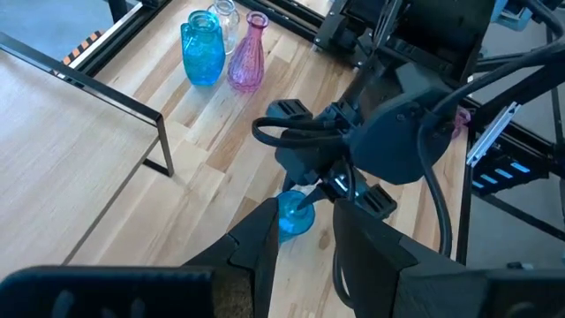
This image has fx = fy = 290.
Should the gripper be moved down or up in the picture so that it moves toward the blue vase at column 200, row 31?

up

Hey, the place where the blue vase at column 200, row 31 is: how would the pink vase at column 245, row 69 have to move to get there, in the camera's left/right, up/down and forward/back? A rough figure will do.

6 cm to the left; 4 cm up; 7 cm back

